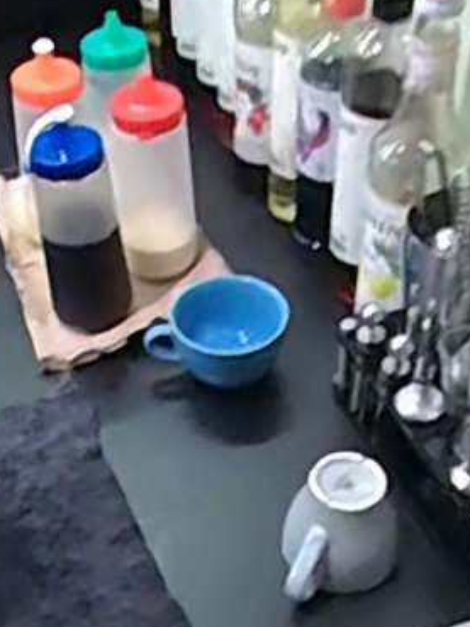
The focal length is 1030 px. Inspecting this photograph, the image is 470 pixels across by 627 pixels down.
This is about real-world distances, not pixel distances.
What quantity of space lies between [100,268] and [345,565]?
335mm

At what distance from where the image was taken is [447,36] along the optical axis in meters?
0.738

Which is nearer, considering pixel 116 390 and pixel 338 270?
pixel 116 390

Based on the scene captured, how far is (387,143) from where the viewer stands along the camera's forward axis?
0.800 m

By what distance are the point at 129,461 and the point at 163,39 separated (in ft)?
2.177

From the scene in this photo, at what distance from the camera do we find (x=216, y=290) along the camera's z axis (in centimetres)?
86.2

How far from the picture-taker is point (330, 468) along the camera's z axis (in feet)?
2.328

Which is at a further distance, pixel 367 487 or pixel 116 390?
pixel 116 390

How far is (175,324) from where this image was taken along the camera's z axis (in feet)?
2.783

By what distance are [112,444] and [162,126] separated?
10.68 inches

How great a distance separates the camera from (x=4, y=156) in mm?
1179

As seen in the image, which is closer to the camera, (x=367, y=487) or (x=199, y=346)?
(x=367, y=487)

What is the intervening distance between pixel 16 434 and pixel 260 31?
0.443 m

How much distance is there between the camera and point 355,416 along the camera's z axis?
854 mm

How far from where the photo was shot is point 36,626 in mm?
691

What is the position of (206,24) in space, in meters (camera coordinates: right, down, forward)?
(-0.033, -0.310, 1.140)

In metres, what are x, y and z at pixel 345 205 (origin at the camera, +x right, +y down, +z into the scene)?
(0.093, -0.091, 0.908)

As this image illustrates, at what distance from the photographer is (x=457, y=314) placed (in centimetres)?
76.1

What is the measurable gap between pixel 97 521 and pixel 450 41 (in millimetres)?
422

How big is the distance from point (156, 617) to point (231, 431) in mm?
203

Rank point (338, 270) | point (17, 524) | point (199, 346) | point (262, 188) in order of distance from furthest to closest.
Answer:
point (262, 188)
point (338, 270)
point (199, 346)
point (17, 524)

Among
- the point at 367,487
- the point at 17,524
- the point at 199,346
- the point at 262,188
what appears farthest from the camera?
the point at 262,188

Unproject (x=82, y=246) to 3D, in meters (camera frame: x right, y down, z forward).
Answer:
(-0.131, -0.057, 0.884)
